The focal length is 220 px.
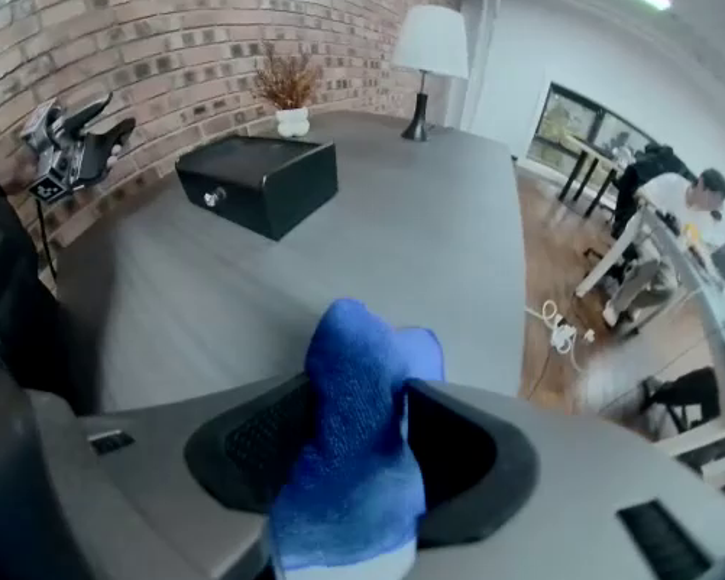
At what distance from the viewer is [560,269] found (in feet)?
4.219

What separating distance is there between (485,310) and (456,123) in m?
3.487

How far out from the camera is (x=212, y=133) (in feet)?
1.799

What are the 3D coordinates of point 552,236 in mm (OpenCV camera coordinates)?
(1639, -433, 1512)

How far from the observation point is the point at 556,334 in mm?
993

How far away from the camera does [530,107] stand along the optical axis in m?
1.874

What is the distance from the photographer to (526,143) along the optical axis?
2234mm

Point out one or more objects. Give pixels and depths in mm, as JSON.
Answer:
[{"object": "tray", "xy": [258, 182], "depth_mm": 210}]

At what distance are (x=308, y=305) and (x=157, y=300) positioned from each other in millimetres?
186

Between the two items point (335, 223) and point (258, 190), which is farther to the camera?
point (335, 223)

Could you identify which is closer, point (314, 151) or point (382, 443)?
point (382, 443)

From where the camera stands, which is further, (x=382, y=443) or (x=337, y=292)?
(x=337, y=292)

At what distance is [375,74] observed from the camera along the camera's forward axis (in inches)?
40.78

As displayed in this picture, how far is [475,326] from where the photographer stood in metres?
0.199

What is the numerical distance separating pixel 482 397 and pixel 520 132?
3670 millimetres

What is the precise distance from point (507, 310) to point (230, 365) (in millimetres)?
272

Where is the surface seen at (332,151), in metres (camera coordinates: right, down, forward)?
(-0.044, -0.204, 0.283)

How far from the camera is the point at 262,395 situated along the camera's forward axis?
0.235ft
